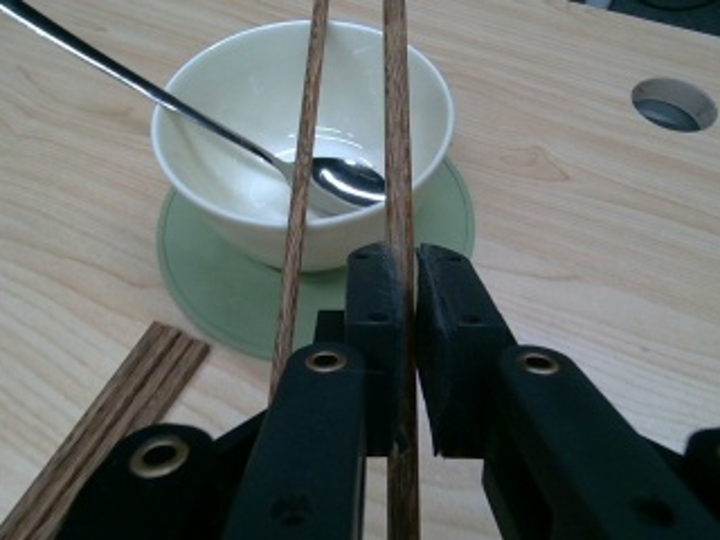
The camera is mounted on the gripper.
[request] The point at (327, 140) is how far from the camera?
Options: 25.6 cm | 45.5 cm
[reply] 25.6 cm
[request] quick q: the point at (705, 264) under 13 cm from the cam?
Options: No | Yes
[reply] No
[request] Determine whether the point at (664, 277) is located at a distance greater than 60 cm from the camera.
Options: No | Yes
[reply] No
